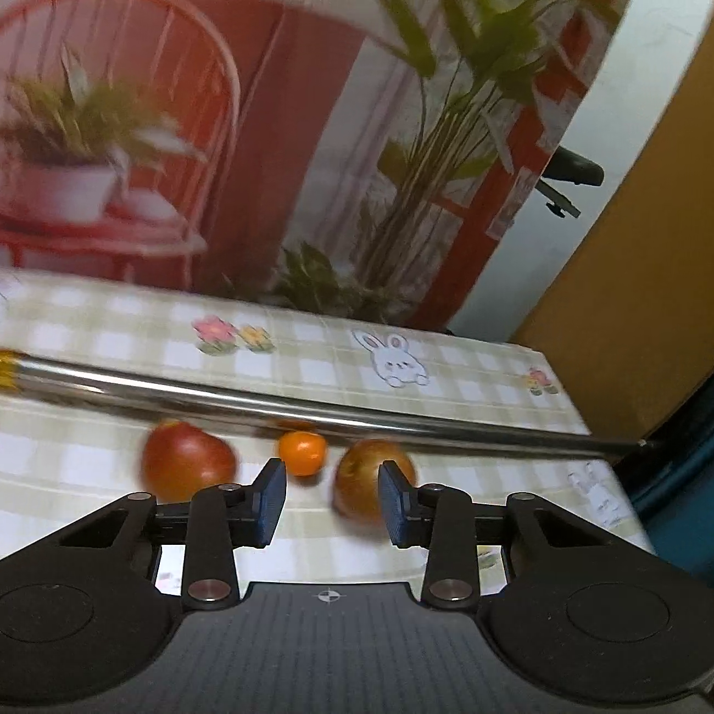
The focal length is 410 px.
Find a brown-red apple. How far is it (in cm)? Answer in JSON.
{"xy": [362, 484], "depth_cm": 27.3}
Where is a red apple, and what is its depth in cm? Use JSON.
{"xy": [186, 462], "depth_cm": 22.7}
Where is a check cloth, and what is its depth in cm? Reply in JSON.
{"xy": [117, 340], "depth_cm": 33.1}
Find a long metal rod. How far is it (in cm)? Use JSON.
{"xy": [283, 403], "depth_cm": 31.8}
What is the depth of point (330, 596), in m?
0.06
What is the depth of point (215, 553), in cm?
7.1
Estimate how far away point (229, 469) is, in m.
0.24
